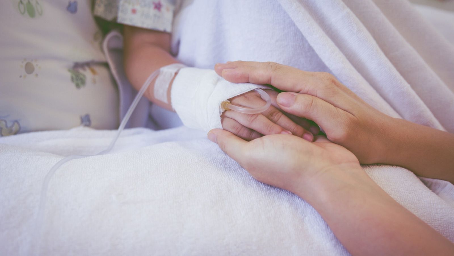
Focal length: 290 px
1. width of the medical gauze wrap at column 203, row 96?
Options: 5.3cm | 10.2cm
5.3cm
2. distance from camera to the medical gauze wrap at column 203, row 96?
Options: 23.9cm | 14.8cm
23.9cm
3. What length does the medical gauze wrap at column 203, row 96 have?
Options: 5.9cm | 8.3cm
8.3cm
